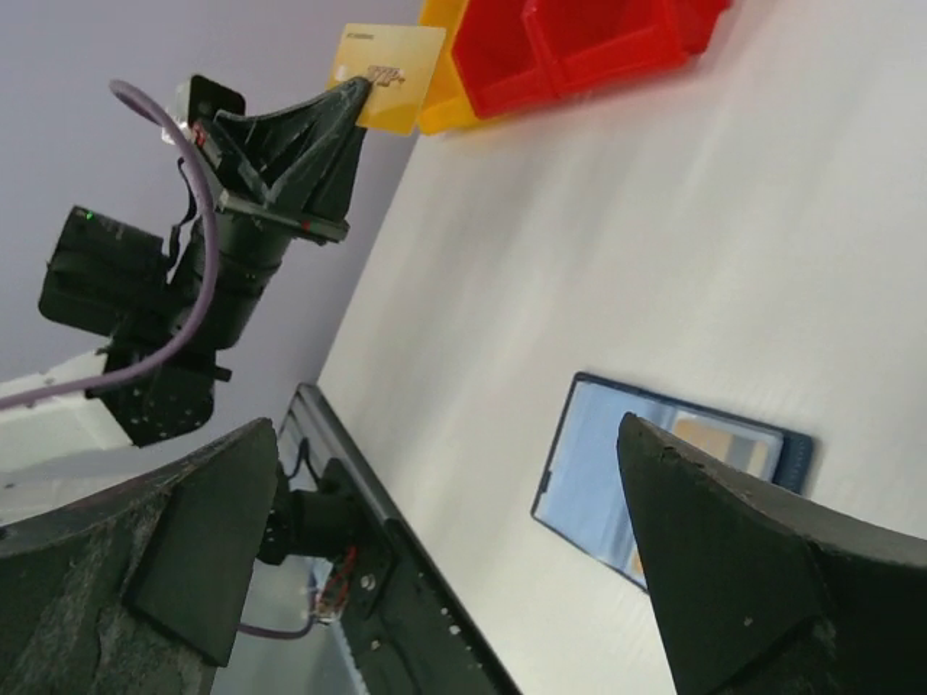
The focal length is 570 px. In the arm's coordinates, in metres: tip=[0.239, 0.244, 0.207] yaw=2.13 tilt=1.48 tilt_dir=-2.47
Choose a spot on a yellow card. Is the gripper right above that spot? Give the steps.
Yellow card: at (397, 57)
Spot straight below the gripper: (797, 537)
Offset right in the picture ≈ -0.044 m
Offset up in the picture ≈ 0.227 m
Picture right, in the arm's axes = (cos(yaw), sin(yaw)) = (cos(2.13), sin(2.13)) = (-0.531, 0.848)
Picture up, in the arm's axes = (-sin(yaw), cos(yaw)) = (-0.848, -0.531)
Move = offset right × picture right + offset up × picture up = -0.044 × (-0.531, 0.848) + 0.227 × (-0.848, -0.531) = (-0.169, -0.158) m
New position = tip + move = (0.239, 0.244) + (-0.169, -0.158) = (0.070, 0.086) m
Distance to move = √((-0.169)² + (-0.158)²) = 0.231 m
Lined up (within 0.02 m)? 0.231 ≥ 0.02, so no
